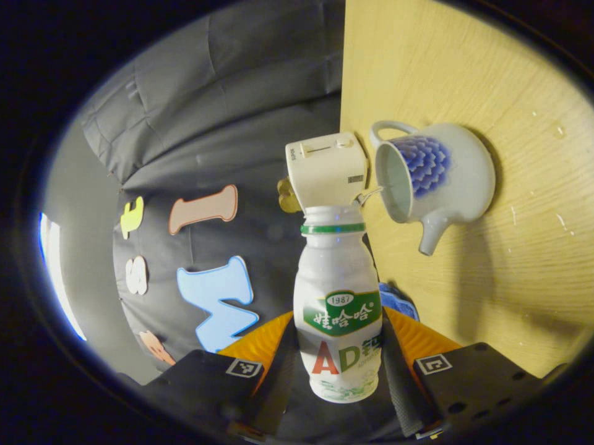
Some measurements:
Could you check if the toaster near (x=327, y=167) is closer to the camera than 20 cm?
Answer: no
Depth estimate for pixel (x=389, y=340), please. Measure in centimetres. Tell me briefly.
Answer: From the lens, pixel (x=389, y=340) is about 8.4 cm away.
Find the distance between pixel (x=416, y=298) and the toaster near (x=327, y=167). Measure in centimetres. Tell me briefly.
Answer: The segment joining pixel (x=416, y=298) and the toaster near (x=327, y=167) has a length of 31.8 cm.
Distance of the teapot near (x=437, y=173) relative to pixel (x=380, y=353)? Measure in centimetres. Tell me briefly.
Answer: The vector from pixel (x=380, y=353) to the teapot near (x=437, y=173) has a length of 13.9 cm.
